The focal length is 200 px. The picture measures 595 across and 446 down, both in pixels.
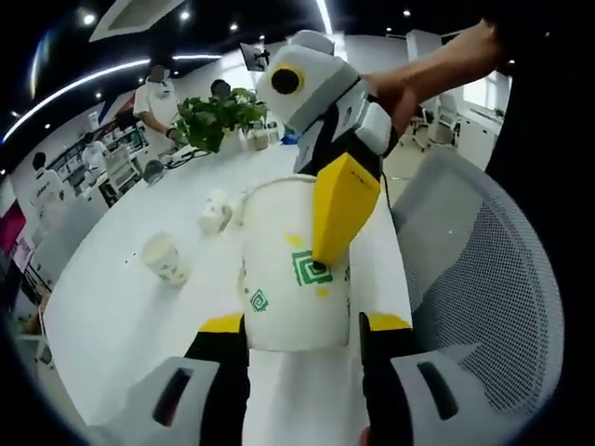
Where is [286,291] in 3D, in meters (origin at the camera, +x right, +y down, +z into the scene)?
(-0.007, 0.029, 0.080)

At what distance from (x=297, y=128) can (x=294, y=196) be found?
0.333 ft

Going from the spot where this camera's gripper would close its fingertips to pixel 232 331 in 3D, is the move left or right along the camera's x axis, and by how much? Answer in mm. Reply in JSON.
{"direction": "left", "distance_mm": 32}

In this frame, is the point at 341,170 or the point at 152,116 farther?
the point at 152,116

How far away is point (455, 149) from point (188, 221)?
348.9cm

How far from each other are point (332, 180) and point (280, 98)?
105mm

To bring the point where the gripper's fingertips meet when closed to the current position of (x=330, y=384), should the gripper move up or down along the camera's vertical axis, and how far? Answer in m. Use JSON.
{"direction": "down", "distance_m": 0.139}

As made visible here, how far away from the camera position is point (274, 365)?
0.648 ft

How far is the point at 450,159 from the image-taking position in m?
0.26

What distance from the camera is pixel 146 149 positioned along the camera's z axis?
2129 millimetres

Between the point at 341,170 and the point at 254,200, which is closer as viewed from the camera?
the point at 341,170

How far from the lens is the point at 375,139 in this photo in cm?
9.5

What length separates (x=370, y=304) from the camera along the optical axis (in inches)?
9.85

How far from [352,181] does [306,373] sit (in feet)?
0.74

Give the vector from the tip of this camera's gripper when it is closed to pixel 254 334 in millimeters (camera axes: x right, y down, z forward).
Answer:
(-21, 2, -43)

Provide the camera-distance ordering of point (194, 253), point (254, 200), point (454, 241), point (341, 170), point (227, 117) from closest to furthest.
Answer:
point (341, 170) < point (254, 200) < point (454, 241) < point (194, 253) < point (227, 117)

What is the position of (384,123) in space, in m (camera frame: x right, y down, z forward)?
(0.049, -0.060, 0.100)

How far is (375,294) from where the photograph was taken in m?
0.26

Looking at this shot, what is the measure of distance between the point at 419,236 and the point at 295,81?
33.6 centimetres

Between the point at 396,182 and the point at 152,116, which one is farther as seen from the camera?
the point at 396,182

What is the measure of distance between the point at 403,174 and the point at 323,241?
240.0 centimetres

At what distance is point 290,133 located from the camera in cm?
76.1

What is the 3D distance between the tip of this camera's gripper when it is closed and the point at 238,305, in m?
0.19

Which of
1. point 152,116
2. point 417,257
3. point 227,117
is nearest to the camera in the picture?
point 417,257

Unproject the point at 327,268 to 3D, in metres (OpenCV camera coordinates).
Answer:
(0.011, 0.020, 0.085)

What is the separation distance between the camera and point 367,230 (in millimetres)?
358

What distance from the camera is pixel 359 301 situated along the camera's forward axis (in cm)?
25.6
